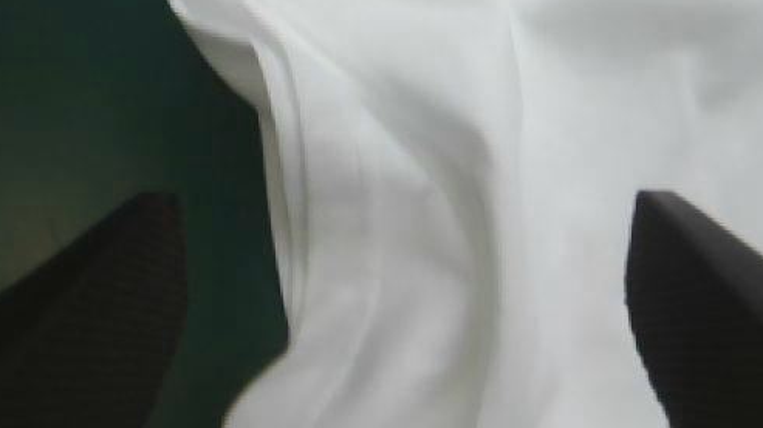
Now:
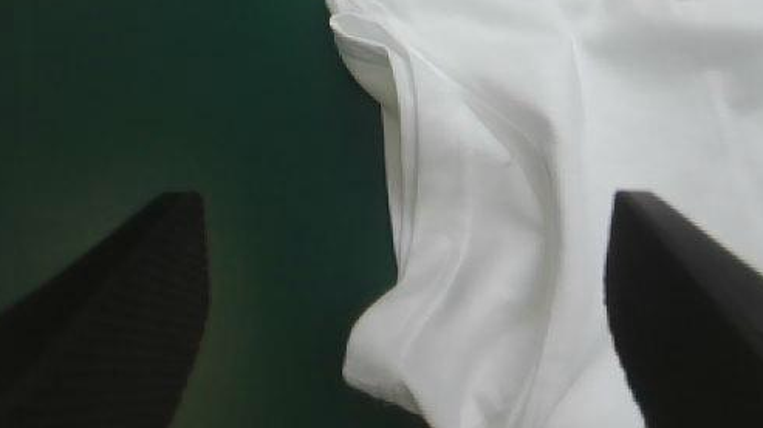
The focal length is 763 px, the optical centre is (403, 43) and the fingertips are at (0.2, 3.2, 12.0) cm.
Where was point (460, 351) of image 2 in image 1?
out of view
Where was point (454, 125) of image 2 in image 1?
[353, 146]
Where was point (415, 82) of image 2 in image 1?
[297, 85]
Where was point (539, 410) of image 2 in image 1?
out of view
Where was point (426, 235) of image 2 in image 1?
[323, 285]
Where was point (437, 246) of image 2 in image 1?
[337, 299]
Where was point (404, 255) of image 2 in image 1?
[296, 313]
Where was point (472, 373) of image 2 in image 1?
out of view
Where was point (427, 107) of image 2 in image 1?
[316, 120]
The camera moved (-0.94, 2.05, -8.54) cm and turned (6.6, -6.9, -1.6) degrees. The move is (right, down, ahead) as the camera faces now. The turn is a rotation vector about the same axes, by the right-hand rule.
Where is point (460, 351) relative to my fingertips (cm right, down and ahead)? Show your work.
In image 1: out of view, so can't triangulate
Estimated depth ≈ 27.7 cm
Right of the camera = (x − centre x) × depth / focal length = (460 − 403) × 27.7 / 763 = 2.1 cm
Down from the camera = (y − centre y) × depth / focal length = (351 − 43) × 27.7 / 763 = 11.2 cm
From the fingertips = (right, down, depth) − fingertips = (2.1, 11.2, 27.7) − (0.2, 3.2, 12.0) = (1.9, 8.0, 15.7) cm
Between the fingers? no
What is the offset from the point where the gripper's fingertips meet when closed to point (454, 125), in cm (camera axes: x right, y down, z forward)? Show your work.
In image 1: (353, 146)
Lens distortion: small
Without the rotation = (353, 146) rotated by (-6.6, 6.9, 1.6) degrees = (441, 237)
Parallax in y = 237 − 125 = 112 px
Pixels from centre = 237 − 43 = 194 px
Depth = (focal length × move down − pixels from centre × move ahead) / parallax = (763 × 2.05 − 194 × (-8.54)) / 112 = (1564.15 − (-1656.76)) / 112 = 3220.91 / 112 = 28.8 cm
Right of the camera = (x − centre x) × depth / focal length = (454 − 403) × 28.8 / 763 = 1.9 cm
Down from the camera = (y − centre y) × depth / focal length = (125 − 43) × 28.8 / 763 = 3.1 cm
From the fingertips = (right, down, depth) − fingertips = (1.9, 3.1, 28.8) − (0.2, 3.2, 12.0) = (1.7, -0.1, 16.8) cm
Between the fingers? no
